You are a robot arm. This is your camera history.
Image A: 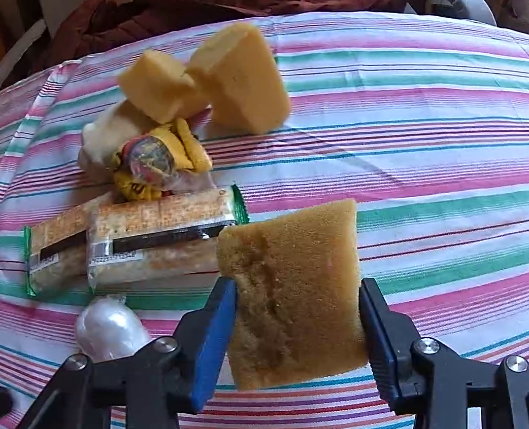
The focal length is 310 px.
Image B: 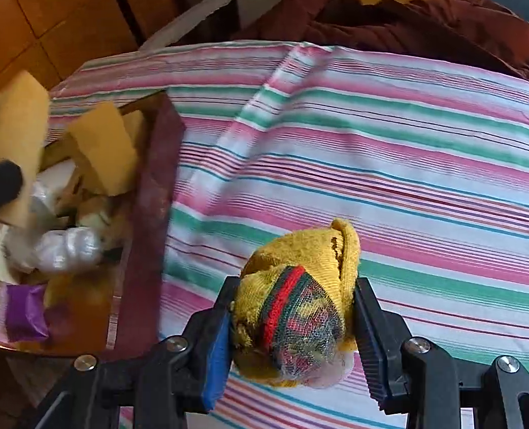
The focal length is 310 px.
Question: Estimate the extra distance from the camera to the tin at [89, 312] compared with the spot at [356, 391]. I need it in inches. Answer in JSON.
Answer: {"result_in": 3.3}

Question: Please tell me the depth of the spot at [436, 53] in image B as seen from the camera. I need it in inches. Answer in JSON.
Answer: {"result_in": 14.2}

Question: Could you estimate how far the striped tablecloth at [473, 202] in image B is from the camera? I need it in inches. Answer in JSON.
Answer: {"result_in": 7.9}

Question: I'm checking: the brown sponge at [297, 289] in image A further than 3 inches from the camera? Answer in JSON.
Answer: {"result": true}

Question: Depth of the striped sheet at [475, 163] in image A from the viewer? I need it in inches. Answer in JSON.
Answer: {"result_in": 7.7}

